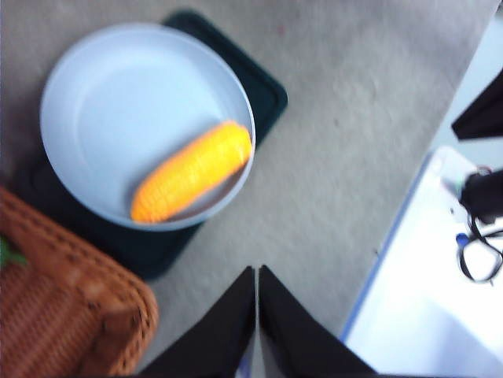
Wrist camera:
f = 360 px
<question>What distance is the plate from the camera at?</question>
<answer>14.9 inches</answer>
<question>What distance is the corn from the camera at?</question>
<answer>13.5 inches</answer>
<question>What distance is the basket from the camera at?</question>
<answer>12.5 inches</answer>
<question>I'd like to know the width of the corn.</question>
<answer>1.9 inches</answer>
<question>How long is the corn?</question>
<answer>5.6 inches</answer>
